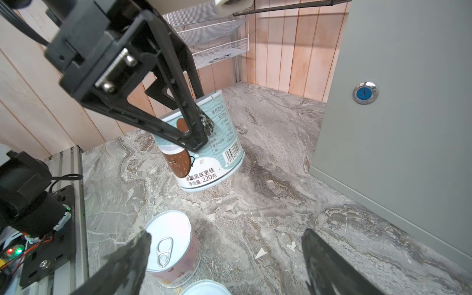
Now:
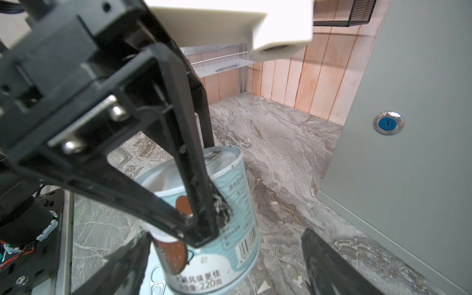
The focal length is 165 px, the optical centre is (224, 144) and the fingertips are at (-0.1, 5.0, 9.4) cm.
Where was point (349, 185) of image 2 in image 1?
[336, 156]
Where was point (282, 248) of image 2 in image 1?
[277, 220]
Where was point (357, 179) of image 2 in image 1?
[343, 149]
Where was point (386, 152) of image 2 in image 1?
[365, 121]
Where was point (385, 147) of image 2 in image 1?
[363, 116]
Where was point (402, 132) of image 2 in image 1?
[377, 100]
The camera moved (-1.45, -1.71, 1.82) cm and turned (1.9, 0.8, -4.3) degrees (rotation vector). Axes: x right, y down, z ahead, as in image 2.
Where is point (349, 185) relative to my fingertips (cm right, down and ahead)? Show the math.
In image 1: (336, 156)
Lens distortion: small
Without the rotation = (336, 156) rotated by (-1.9, -0.8, 4.3) degrees = (332, 170)
Disparity in x = 332 − 349 = -17 px
Pixels from centre = 332 − 224 = 108 px
Depth = (focal length × move right − pixels from centre × move ahead) / disparity = (165 × (-1.45) − 108 × 1.82) / (-17) = (-239.25 − 196.56) / (-17) = -435.81 / (-17) = 25.6 cm
Right of the camera ≈ 19.5 cm
Down from the camera ≈ 6.0 cm
Offset = (right, down, depth) − fingertips = (19.5, 6.0, 25.6) − (-0.1, 5.0, 9.4) = (19.6, 1.0, 16.2) cm
Is that point where the fingertips would close? no
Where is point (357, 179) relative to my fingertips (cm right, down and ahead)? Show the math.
In image 1: (343, 149)
Lens distortion: small
Without the rotation = (343, 149) rotated by (-1.9, -0.8, 4.3) degrees = (339, 163)
Disparity in x = 339 − 357 = -18 px
Pixels from centre = 339 − 224 = 115 px
Depth = (focal length × move right − pixels from centre × move ahead) / disparity = (165 × (-1.45) − 115 × 1.82) / (-18) = (-239.25 − 209.3) / (-18) = -448.55 / (-18) = 24.9 cm
Right of the camera ≈ 20.2 cm
Down from the camera ≈ 4.9 cm
Offset = (right, down, depth) − fingertips = (20.2, 4.9, 24.9) − (-0.1, 5.0, 9.4) = (20.3, -0.1, 15.5) cm
Is that point where the fingertips would close? no
